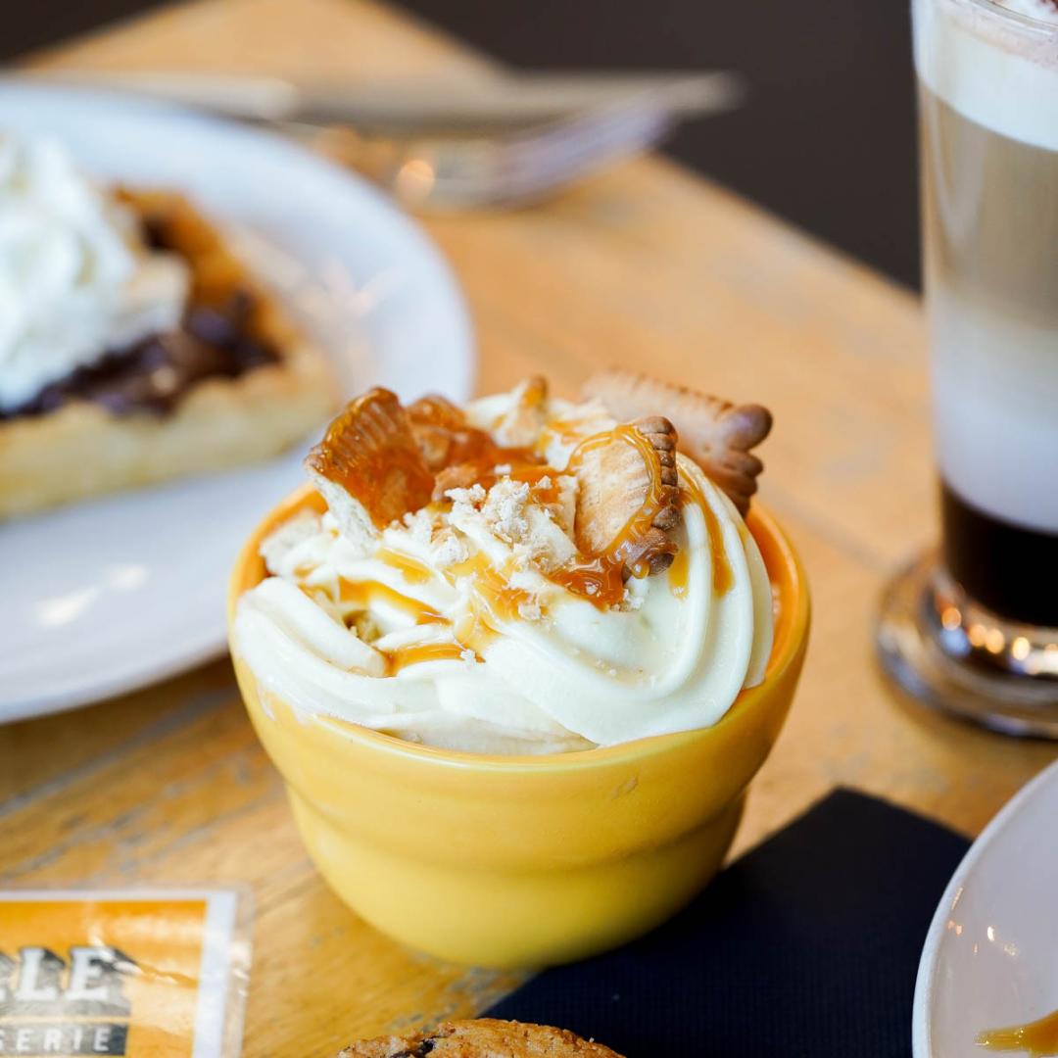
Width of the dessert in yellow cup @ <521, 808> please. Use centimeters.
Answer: roughly 8.8 centimeters
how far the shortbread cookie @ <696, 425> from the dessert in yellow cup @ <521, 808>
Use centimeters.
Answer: roughly 7.7 centimeters
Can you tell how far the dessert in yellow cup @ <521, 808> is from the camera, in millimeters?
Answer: roughly 364 millimeters
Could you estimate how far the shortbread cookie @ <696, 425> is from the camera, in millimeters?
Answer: roughly 397 millimeters
